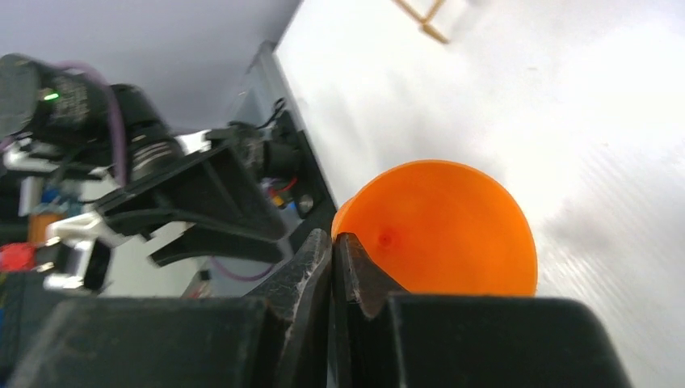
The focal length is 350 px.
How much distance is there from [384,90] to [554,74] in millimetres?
207

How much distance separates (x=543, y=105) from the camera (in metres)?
0.314

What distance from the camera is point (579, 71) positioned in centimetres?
29.3

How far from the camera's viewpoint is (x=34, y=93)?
22.6 centimetres

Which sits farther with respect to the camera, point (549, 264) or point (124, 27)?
point (124, 27)

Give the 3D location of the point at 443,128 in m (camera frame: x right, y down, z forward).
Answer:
(0.117, -0.073, 0.393)

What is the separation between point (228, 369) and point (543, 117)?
0.352 metres

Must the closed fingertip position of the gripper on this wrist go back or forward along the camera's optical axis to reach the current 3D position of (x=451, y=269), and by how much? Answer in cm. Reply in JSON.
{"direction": "forward", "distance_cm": 2.9}

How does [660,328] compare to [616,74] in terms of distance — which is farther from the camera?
[616,74]

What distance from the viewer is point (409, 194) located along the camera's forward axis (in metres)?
0.171

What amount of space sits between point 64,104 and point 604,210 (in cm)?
41.4

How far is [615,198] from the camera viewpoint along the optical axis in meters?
0.271

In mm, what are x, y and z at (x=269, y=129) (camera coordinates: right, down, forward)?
(-135, -120, 670)

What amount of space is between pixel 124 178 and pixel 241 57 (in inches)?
21.56

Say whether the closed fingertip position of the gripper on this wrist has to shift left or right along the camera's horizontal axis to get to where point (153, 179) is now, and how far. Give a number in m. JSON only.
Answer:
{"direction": "left", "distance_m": 0.125}

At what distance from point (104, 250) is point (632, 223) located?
0.416 meters

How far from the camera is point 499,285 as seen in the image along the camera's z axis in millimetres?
161

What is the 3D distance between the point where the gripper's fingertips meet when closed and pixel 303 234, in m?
0.446

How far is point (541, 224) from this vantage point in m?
0.310

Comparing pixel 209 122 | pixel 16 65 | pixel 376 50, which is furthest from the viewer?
pixel 209 122

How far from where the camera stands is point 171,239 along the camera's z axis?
1.077 feet

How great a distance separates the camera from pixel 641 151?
26.0cm

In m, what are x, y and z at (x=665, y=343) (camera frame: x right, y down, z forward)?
(0.231, 0.107, 0.246)

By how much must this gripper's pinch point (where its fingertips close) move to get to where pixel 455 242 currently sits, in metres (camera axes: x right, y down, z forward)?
(0.061, 0.007, 0.026)

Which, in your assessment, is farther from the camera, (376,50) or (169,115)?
(169,115)

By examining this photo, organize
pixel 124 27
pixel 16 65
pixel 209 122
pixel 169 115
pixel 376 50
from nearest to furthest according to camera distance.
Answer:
pixel 16 65
pixel 376 50
pixel 124 27
pixel 169 115
pixel 209 122

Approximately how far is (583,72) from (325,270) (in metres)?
0.308
